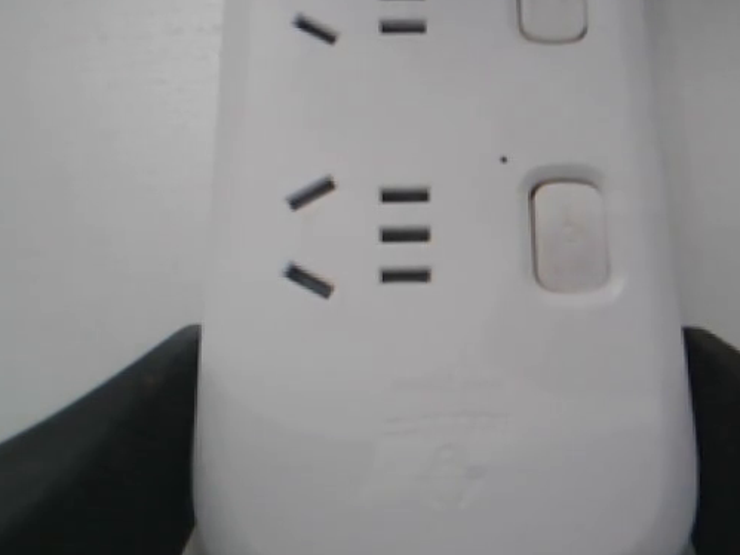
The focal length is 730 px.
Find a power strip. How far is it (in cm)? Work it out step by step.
Location: (445, 410)
Opposite edges: (214, 247), (666, 247)
Size in the image = 666 - 214 = 452 px
True size ≈ 6.6 cm
Depth = focal length · true size / size in the image = 730 · 6.6 / 452 = 10.7 cm
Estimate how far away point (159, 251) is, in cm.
13.9
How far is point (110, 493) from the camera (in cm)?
8.3
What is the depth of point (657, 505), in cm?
9.7
